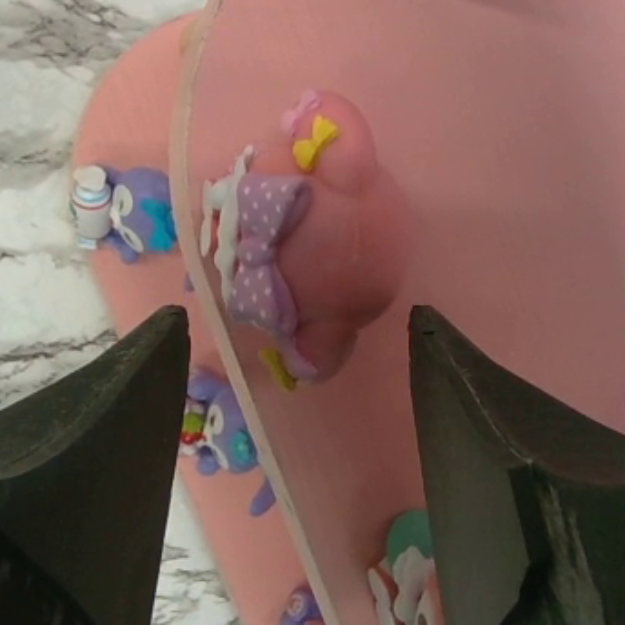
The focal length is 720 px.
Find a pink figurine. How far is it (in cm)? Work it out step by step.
Pixel: (311, 226)
Opposite edges: (239, 158), (381, 311)
Size in the image = sqrt((381 - 239)^2 + (311 - 158)^2) = 209 px
Actual size ≈ 5.6 cm
Distance = focal length * actual size / size in the image = 720 * 5.6 / 209 = 19.3 cm
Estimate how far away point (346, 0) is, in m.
0.195
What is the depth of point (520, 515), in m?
0.063
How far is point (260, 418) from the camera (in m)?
0.184
